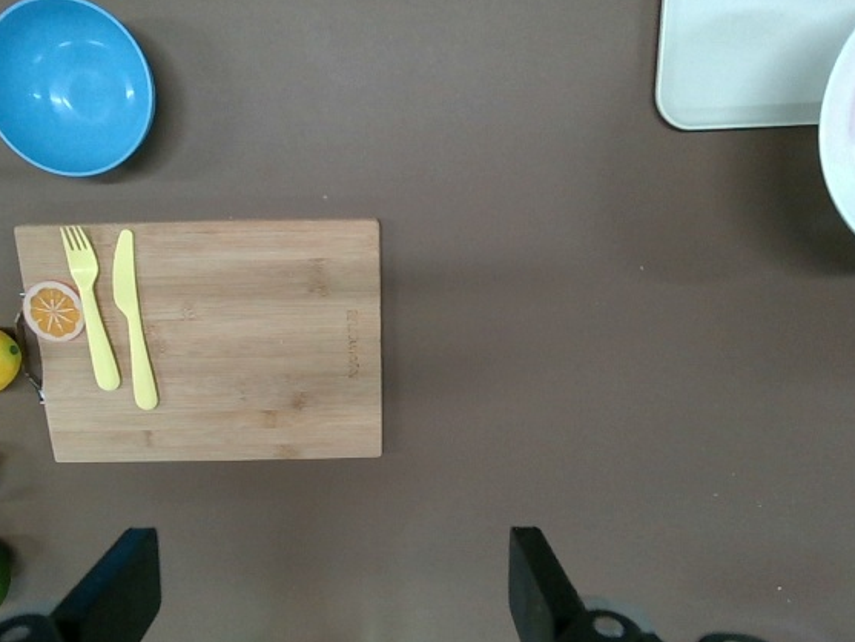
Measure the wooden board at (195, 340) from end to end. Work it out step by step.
Actual size: about 32.0 cm
Opposite edges: (40, 343), (379, 338)
Size in the image = sqrt((379 - 40)^2 + (343 - 338)^2) = 339 px
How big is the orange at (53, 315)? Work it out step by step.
Actual size: about 5.6 cm
Opposite edges: (53, 281), (53, 340)
Size in the image = 340 - 281 = 59 px
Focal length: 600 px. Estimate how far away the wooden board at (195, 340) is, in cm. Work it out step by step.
Depth = focal length * actual size / size in the image = 600 * 32.0 / 339 = 56.6 cm
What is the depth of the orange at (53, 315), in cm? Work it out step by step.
Depth = focal length * actual size / size in the image = 600 * 5.6 / 59 = 56.9 cm
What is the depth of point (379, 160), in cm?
53.5
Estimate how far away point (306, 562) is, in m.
0.64
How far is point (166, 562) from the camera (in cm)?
64.0
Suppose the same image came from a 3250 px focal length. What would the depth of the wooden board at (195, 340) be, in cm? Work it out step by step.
Depth = focal length * actual size / size in the image = 3250 * 32.0 / 339 = 306.8 cm
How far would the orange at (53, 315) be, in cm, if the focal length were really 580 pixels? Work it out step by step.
Depth = focal length * actual size / size in the image = 580 * 5.6 / 59 = 55.1 cm
